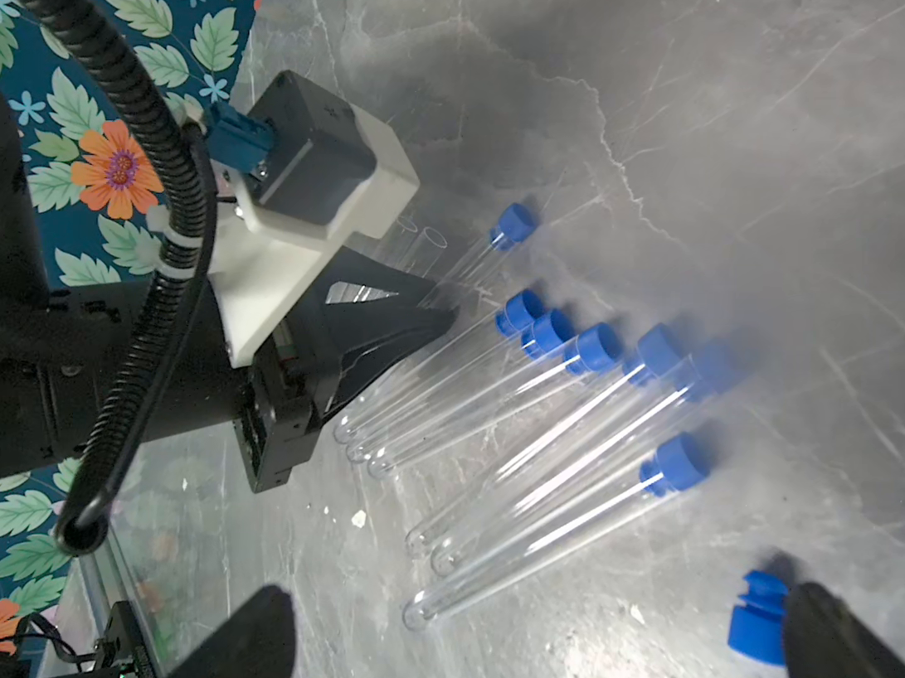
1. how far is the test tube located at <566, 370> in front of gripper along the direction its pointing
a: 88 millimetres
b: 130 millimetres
b
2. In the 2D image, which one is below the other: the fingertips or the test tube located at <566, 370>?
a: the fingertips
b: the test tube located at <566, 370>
a
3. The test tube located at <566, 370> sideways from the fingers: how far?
16 millimetres to the right
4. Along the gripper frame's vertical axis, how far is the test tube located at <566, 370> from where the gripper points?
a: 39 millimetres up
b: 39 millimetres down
b
